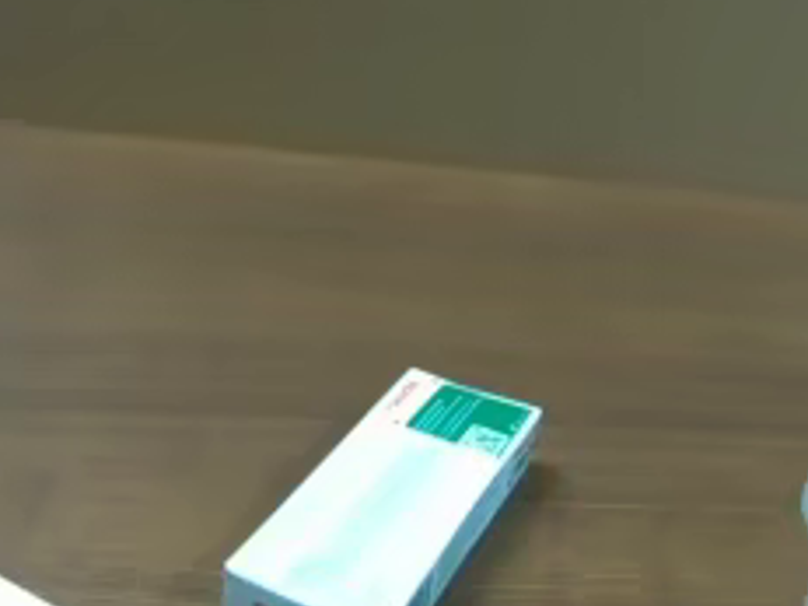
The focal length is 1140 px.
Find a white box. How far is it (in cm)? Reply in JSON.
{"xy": [337, 579], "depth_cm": 30.5}
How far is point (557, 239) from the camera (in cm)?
56.0
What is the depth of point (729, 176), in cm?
63.4
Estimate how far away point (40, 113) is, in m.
0.593
